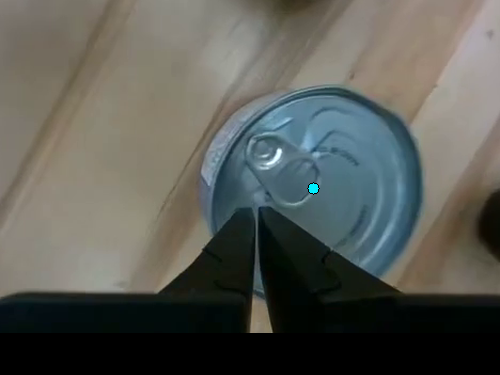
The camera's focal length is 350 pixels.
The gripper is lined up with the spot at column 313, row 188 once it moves 2.3 centimetres to the right and 0.0 centimetres up.
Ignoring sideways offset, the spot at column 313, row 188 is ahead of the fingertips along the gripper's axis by 2.2 centimetres.
